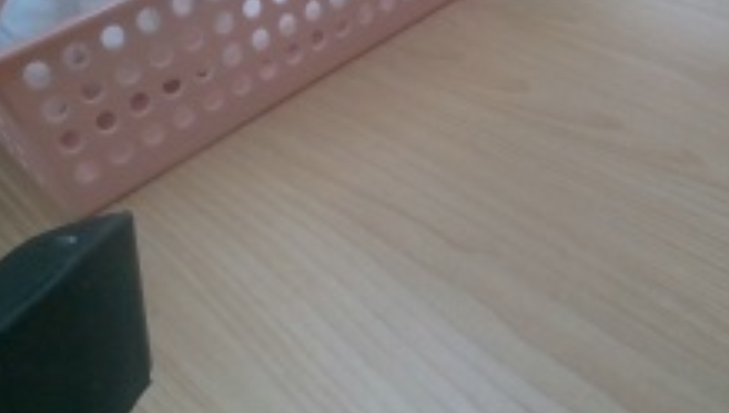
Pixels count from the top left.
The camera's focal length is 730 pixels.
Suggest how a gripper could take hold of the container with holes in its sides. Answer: Pinch the top rim of one side wall with a jaw on either side, then lift slowly and keep it level.
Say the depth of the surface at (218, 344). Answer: 252 mm
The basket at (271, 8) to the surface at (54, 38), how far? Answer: 93 mm
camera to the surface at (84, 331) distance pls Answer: 78 mm
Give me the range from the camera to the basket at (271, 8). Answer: 314 mm
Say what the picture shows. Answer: A pink perforated plastic basket sits on a light wood-grain surface, with a dark gripper part at the lower left edge.
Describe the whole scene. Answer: A light wood-grain surface fills most of the view and is largely bare. A pink plastic basket with rows of round holes is at the upper left, partly cut off by the frame, and something pale is just visible inside it. A dark, angular piece that looks like part of the gripper juts in at the lower left.
